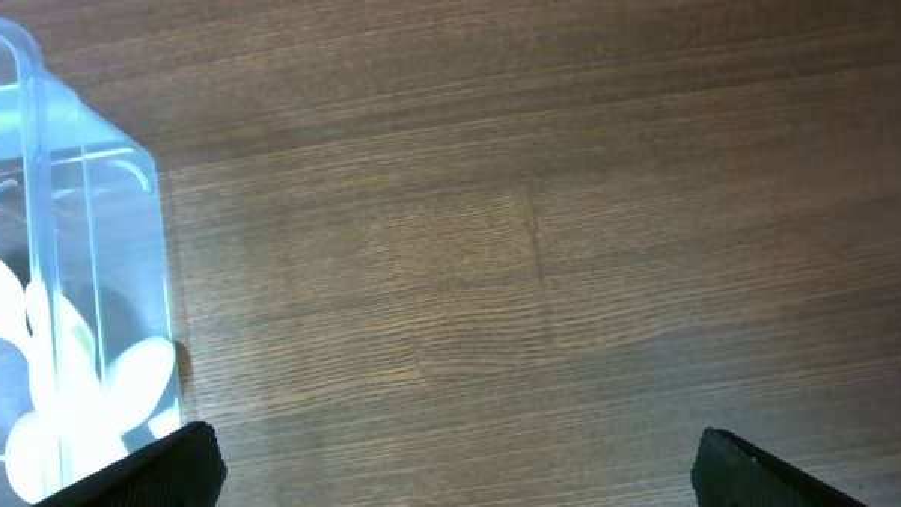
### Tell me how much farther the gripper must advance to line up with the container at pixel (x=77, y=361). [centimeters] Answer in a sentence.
The approach depth from the fingertips to the container at pixel (x=77, y=361) is about 12.9 cm.

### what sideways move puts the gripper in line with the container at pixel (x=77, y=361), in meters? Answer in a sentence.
The lateral move that lines the hand up with the container at pixel (x=77, y=361) is 0.191 m left.

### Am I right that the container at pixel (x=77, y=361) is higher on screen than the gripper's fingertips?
Yes.

